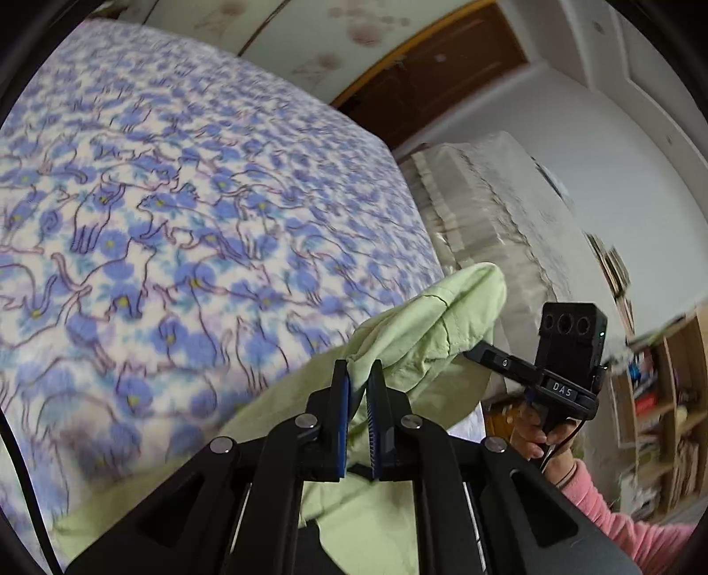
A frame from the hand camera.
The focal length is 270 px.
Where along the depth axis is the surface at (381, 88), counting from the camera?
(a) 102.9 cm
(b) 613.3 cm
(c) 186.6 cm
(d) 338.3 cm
c
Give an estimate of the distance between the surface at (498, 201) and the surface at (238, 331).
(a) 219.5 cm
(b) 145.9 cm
b
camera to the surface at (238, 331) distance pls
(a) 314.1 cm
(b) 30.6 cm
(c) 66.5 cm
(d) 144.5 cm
b
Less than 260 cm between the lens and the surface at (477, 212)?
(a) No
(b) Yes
b
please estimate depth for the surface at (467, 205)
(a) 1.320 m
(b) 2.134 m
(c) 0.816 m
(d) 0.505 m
a
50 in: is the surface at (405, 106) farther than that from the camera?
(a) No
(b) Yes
b
